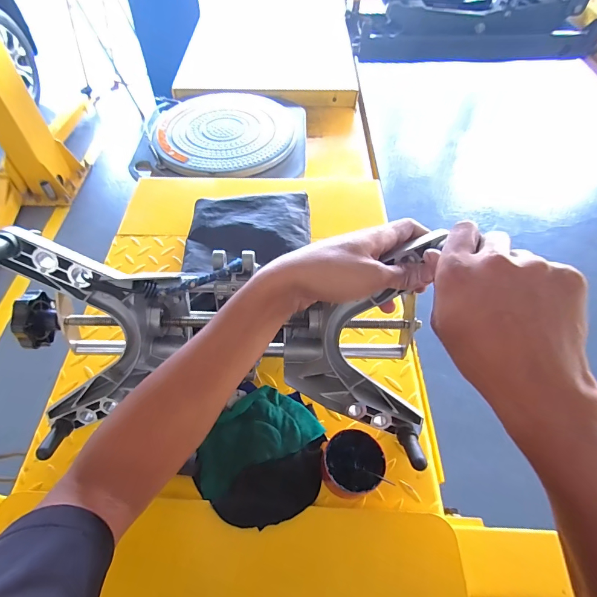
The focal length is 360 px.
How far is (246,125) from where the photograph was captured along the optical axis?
0.86 m

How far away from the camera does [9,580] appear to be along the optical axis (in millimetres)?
193

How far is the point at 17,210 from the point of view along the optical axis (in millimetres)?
2233

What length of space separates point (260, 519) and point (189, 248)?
0.41 m

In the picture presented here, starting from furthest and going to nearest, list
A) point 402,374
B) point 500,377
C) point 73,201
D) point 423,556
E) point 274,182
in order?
point 73,201 > point 274,182 > point 402,374 > point 423,556 > point 500,377

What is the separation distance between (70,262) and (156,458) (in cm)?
20.4

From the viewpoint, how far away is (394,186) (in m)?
2.66

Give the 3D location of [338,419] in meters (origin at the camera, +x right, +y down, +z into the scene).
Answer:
(0.048, 0.155, 0.458)

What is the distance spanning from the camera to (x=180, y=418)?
0.31m

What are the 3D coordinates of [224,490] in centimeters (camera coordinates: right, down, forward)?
(-8.5, 21.7, 39.0)

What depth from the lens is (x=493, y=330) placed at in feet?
0.84

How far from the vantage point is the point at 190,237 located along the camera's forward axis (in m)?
0.59

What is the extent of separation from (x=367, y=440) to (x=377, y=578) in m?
0.13

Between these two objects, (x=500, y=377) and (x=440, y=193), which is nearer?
(x=500, y=377)

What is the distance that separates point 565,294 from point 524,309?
0.03 m

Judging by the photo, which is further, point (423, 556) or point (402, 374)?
point (402, 374)

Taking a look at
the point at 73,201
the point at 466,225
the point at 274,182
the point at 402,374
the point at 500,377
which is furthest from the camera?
the point at 73,201

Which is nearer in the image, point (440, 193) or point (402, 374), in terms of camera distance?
point (402, 374)

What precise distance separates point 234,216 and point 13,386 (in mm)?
1720

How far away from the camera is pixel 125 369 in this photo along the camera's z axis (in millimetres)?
417

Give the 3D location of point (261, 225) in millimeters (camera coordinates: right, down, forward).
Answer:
(-65, -121, 601)

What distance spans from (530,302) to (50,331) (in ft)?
1.66

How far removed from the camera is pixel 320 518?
38.9cm
